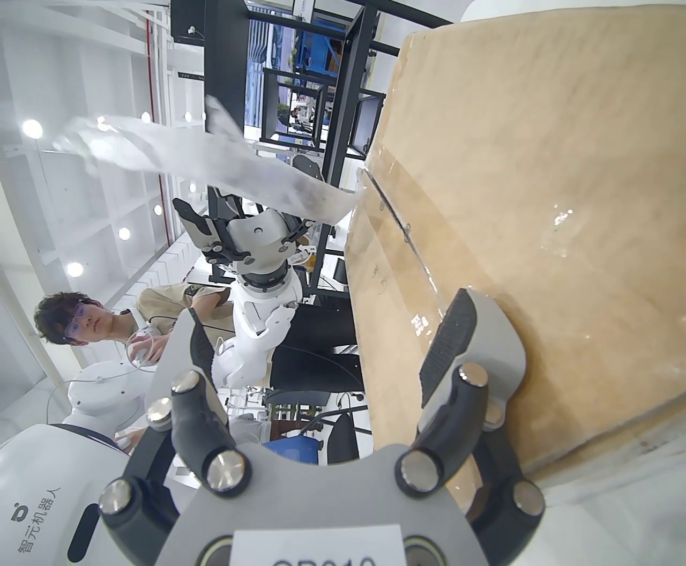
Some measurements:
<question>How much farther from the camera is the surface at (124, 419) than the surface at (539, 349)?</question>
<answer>38.5cm</answer>
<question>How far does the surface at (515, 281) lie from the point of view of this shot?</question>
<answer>8.9cm</answer>
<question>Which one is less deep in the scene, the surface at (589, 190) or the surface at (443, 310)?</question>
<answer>The surface at (589, 190)</answer>
